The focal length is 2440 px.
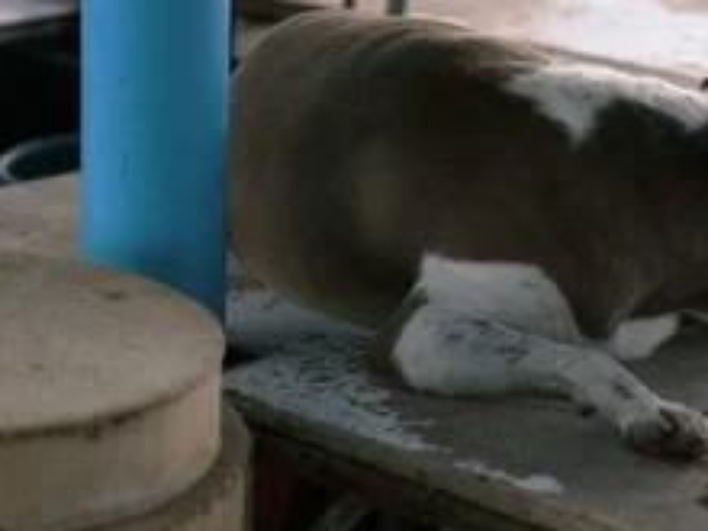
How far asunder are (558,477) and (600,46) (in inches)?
129

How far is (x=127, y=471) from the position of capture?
2.53 meters

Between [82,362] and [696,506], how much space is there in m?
0.70

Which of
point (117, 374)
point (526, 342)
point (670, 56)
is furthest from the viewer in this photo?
point (670, 56)

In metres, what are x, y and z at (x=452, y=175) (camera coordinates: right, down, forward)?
(0.13, -0.12, 3.16)

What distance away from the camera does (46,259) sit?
120 inches

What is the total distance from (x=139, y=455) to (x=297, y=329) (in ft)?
2.93

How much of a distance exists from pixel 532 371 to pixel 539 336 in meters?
0.08

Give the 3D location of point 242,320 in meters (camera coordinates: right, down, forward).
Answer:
(-0.15, 0.08, 3.46)

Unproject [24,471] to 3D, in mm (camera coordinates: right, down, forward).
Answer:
(-321, 201, 2444)

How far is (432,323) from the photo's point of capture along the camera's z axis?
10.2 feet

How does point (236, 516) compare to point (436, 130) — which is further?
point (436, 130)

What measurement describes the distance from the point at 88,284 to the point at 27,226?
1.04 meters

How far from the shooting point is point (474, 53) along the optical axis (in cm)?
331

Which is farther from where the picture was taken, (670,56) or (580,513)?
(670,56)

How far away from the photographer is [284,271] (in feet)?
11.1

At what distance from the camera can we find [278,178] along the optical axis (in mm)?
3323

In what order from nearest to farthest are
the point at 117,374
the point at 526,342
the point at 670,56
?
the point at 117,374, the point at 526,342, the point at 670,56

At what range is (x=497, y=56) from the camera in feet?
10.9

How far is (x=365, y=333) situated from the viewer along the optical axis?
11.1 ft

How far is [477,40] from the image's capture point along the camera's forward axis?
3376 mm

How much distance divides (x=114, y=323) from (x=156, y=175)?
0.39 m

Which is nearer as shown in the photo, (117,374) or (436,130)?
(117,374)
